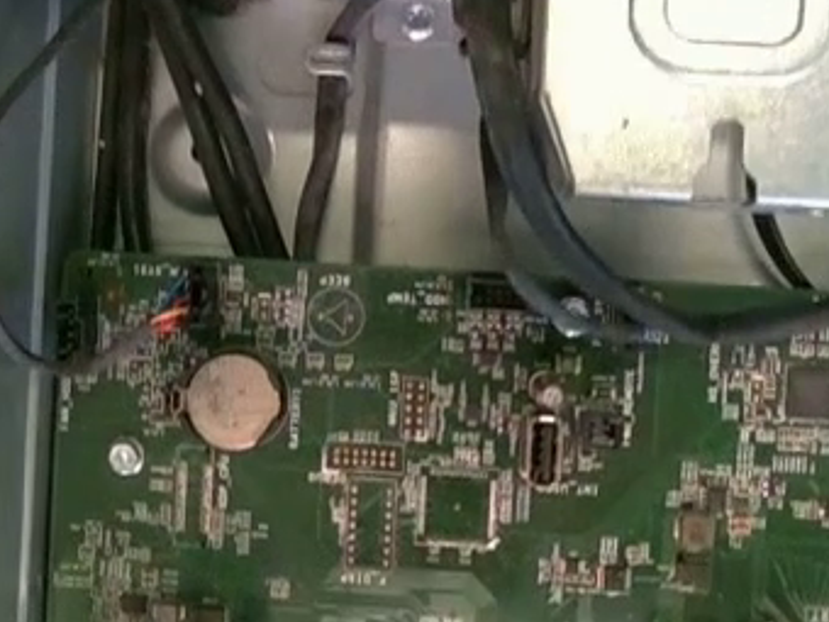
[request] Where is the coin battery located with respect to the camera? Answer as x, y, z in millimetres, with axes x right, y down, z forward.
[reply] (-37, 22, 203)
